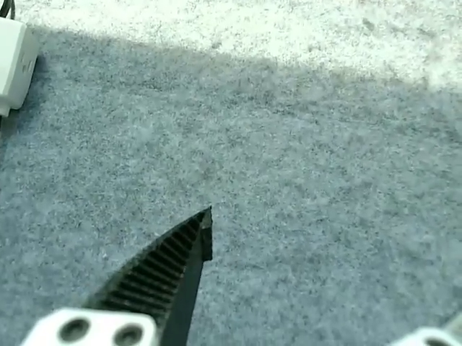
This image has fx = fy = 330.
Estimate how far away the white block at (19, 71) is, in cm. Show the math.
True size ≈ 5.1 cm
Opposite edges: (19, 21), (19, 108)
Size in pixels = 108 − 21 = 87 px
Distance = focal length × true size / size in pixels = 330 × 5.1 / 87 = 19.3 cm
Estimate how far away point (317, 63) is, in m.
0.20
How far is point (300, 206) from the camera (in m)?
0.17
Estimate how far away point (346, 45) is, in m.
0.20
